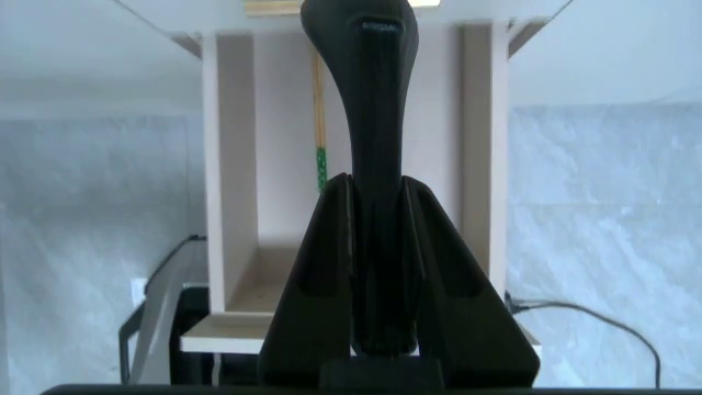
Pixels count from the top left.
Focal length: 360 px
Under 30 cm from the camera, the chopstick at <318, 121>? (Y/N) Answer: N
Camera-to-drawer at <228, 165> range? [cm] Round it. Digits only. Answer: 46
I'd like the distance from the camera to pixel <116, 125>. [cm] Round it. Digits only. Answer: 99
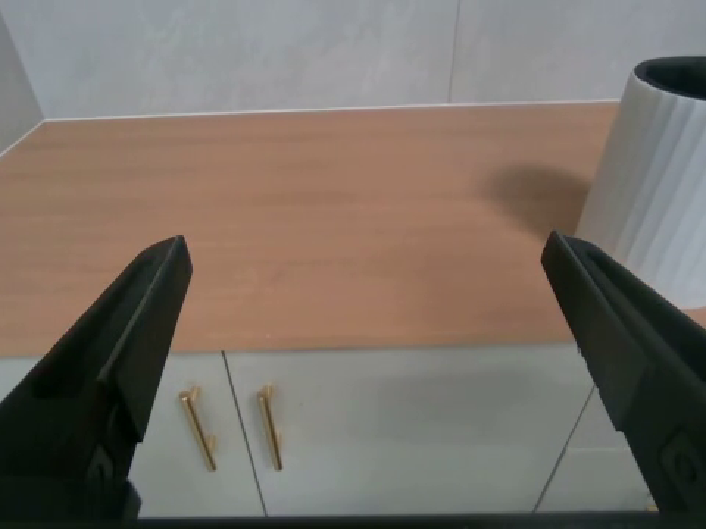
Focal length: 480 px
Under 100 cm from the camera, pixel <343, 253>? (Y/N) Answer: Y
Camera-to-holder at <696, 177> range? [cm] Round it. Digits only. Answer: 41
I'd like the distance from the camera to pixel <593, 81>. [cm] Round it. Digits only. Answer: 95
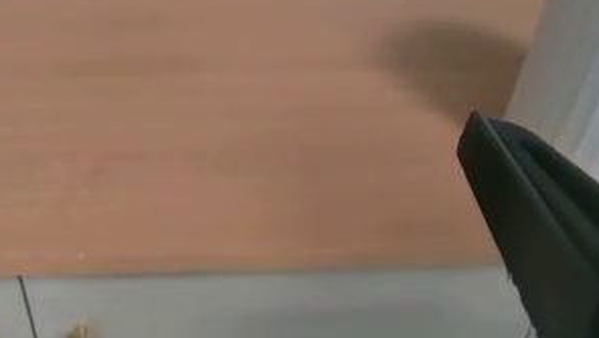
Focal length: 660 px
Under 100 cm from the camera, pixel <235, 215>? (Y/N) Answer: Y
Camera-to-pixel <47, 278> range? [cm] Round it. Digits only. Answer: 44
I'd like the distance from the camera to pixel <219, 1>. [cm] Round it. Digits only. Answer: 78
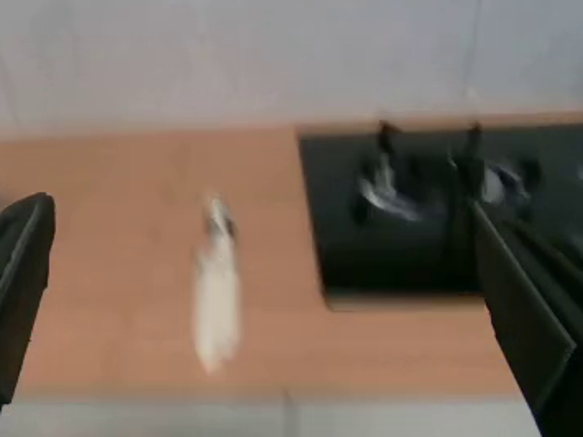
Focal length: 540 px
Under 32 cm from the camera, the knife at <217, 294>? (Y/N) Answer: N
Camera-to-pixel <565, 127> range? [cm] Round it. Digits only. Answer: 96
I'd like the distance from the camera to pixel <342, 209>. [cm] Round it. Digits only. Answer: 72
